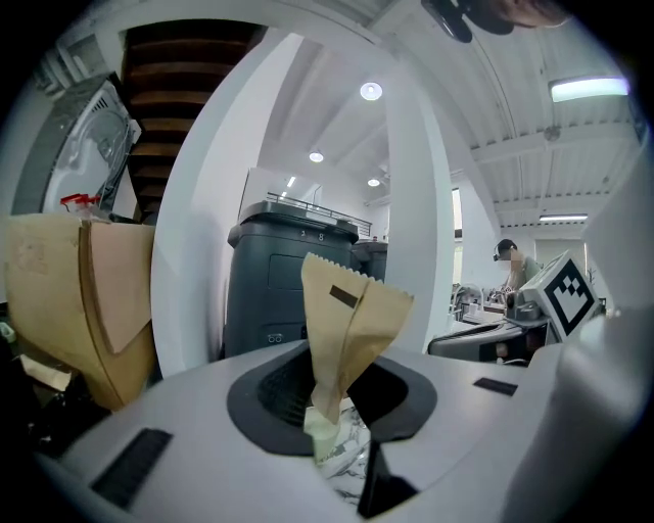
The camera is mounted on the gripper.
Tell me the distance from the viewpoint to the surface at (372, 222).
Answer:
about 6.320 m
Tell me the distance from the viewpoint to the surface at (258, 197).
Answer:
about 1.592 m
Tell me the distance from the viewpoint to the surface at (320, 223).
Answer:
about 0.556 m
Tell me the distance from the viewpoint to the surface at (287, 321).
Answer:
about 0.545 m
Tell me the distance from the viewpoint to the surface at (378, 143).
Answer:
about 3.971 m
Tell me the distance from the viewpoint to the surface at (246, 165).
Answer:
about 1.302 m
